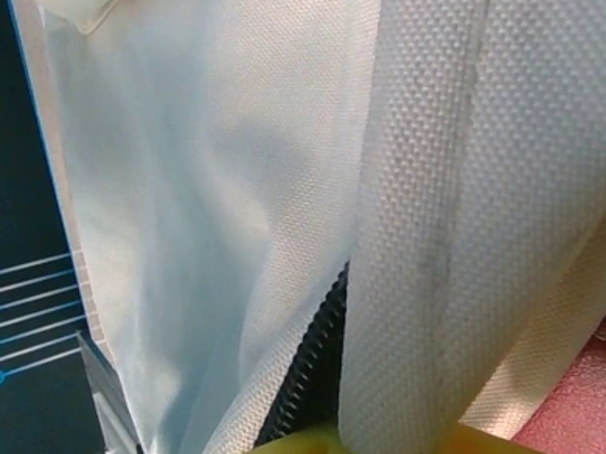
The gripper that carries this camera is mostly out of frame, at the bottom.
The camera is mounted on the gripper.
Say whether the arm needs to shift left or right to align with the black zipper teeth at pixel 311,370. left
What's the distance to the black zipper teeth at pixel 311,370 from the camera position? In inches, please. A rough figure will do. ~3 inches
